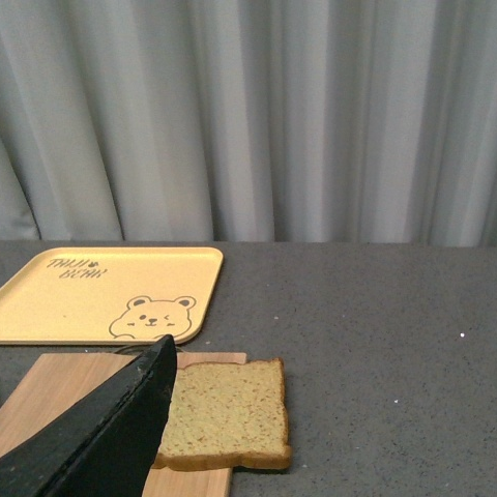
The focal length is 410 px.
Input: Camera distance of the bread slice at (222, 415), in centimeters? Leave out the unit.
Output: 38.8
